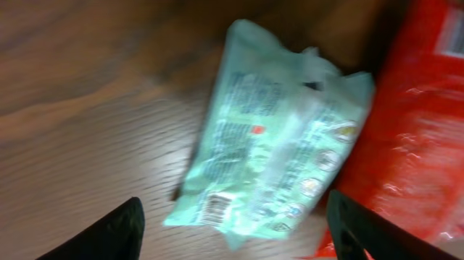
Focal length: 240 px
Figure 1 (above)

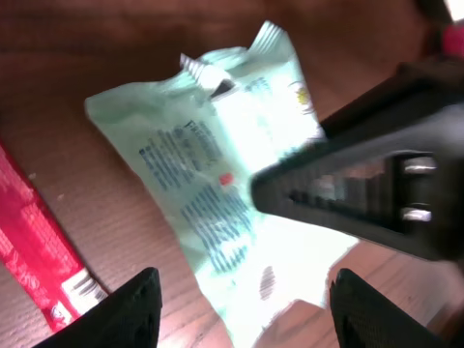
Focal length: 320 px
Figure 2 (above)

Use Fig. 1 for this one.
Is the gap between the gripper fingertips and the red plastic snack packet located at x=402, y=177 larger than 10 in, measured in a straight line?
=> Nope
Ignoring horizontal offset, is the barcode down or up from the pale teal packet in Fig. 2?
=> Down
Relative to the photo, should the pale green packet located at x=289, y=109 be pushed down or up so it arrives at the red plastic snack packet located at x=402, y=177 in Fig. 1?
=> Down
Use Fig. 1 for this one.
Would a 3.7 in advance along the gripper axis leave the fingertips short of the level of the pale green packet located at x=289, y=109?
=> Nope
